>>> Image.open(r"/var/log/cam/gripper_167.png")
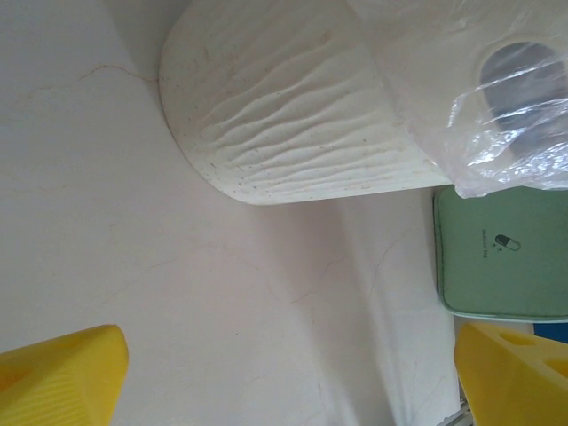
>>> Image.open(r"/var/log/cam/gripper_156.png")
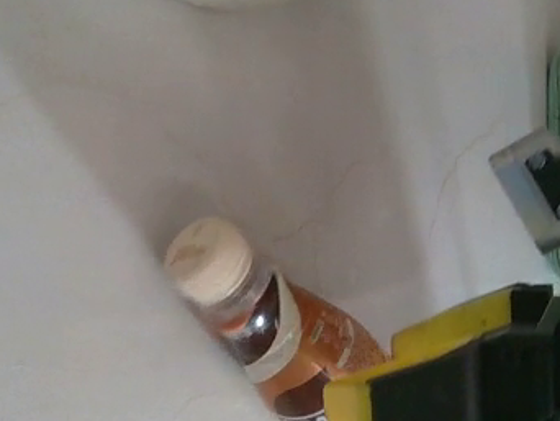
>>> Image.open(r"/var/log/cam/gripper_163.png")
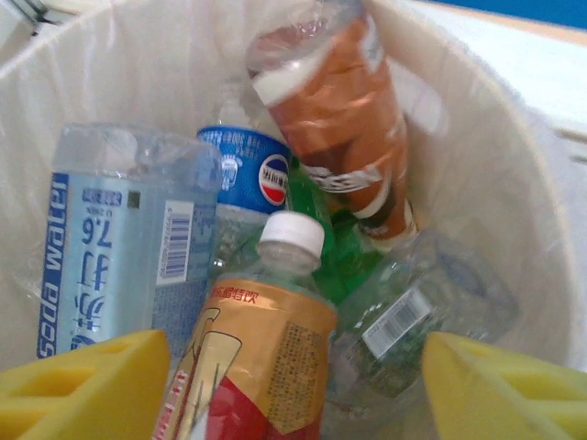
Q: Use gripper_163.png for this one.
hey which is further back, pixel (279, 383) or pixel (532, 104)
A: pixel (532, 104)
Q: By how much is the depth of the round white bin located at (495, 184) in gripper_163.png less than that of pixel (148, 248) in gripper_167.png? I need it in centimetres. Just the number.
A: 14.2
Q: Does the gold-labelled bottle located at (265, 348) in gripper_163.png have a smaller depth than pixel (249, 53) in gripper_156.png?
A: yes
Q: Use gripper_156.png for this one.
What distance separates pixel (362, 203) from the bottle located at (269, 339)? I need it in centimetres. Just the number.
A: 14.6
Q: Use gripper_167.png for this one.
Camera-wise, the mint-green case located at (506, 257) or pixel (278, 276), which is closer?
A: pixel (278, 276)
